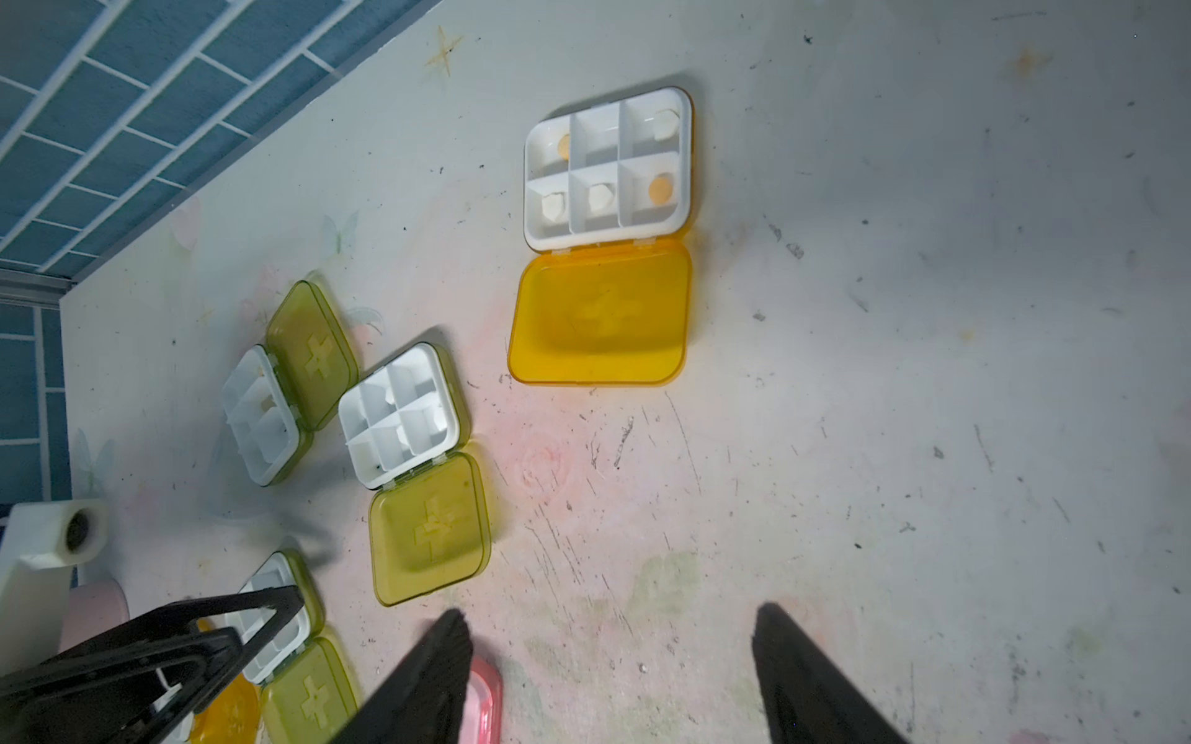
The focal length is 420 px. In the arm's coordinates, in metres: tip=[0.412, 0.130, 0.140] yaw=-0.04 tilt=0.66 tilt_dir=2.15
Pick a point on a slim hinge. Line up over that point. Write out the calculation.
Slim hinge: pixel (645, 242)
Where the gripper would land: (707, 506)
Gap right in the image ~ -0.027 m
Gap up in the image ~ 0.125 m
Image right, in the arm's axes = (cos(yaw), sin(yaw)) = (cos(-0.04), sin(-0.04)) = (0.999, -0.040)
Image up, in the arm's axes = (-sin(yaw), cos(yaw)) = (0.040, 0.999)
Move = gap right * image right + gap up * image up = -0.027 * (0.999, -0.040) + 0.125 * (0.040, 0.999) = (-0.022, 0.126) m
Goal = tip + move = (0.412, 0.130) + (-0.022, 0.126) = (0.390, 0.256) m
Distance to move = sqrt((-0.022)**2 + 0.126**2) = 0.128 m
Lined up already (within 0.02 m)? 0.128 >= 0.02, so no
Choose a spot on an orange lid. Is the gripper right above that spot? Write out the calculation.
Orange lid: pixel (600, 322)
Where the gripper would land: (707, 506)
Gap right in the image ~ -0.055 m
Gap up in the image ~ 0.090 m
Image right, in the arm's axes = (cos(yaw), sin(yaw)) = (cos(-0.04), sin(-0.04)) = (0.999, -0.040)
Image up, in the arm's axes = (-sin(yaw), cos(yaw)) = (0.040, 0.999)
Move = gap right * image right + gap up * image up = -0.055 * (0.999, -0.040) + 0.090 * (0.040, 0.999) = (-0.051, 0.092) m
Goal = tip + move = (0.412, 0.130) + (-0.051, 0.092) = (0.361, 0.222) m
Distance to move = sqrt((-0.051)**2 + 0.092**2) = 0.105 m
Lined up (within 0.02 m)? 0.105 >= 0.02, so no
